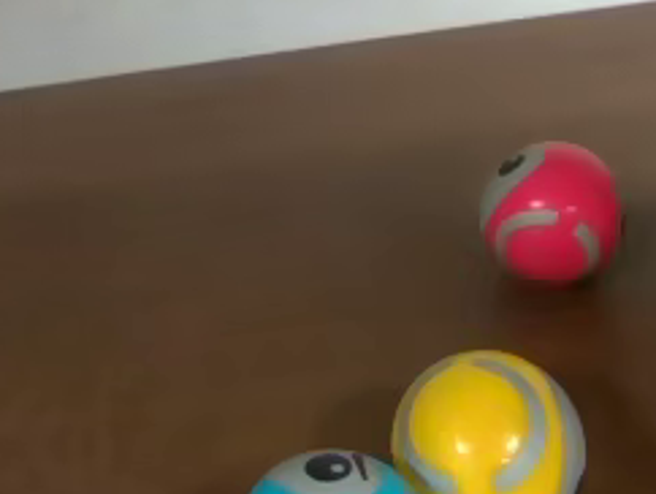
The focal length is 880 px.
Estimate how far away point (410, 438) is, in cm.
25.8
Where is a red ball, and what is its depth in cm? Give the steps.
Position in the image: (554, 210)
Opposite edges: (481, 211), (619, 211)
Span in the image = 619 - 481 = 138 px
Physical span ≈ 5.5 cm
Distance = focal length × physical span / span in the image = 880 × 5.5 / 138 = 35.1 cm
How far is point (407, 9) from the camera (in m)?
0.614
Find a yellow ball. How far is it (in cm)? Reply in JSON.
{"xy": [486, 422], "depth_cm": 25.0}
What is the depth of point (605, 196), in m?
0.353
